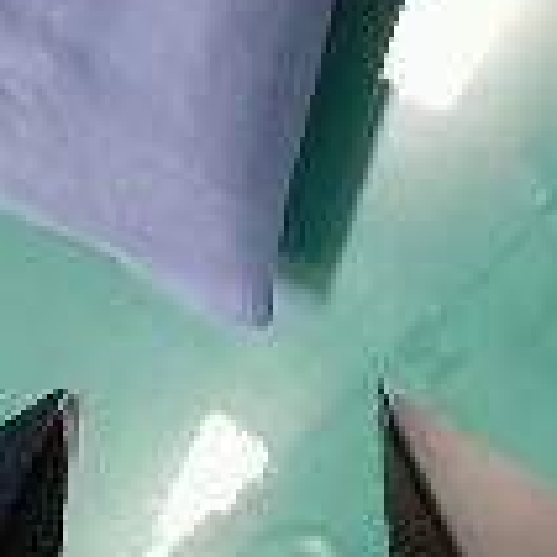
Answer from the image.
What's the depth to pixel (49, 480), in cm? That's 14.4 cm.
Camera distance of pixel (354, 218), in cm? Close to 25.8 cm.
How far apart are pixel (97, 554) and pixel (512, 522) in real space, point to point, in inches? About 9.1 in apart.
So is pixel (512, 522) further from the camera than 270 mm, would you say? no
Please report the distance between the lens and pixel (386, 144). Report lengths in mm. Approximately 246 mm.
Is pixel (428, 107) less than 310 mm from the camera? yes
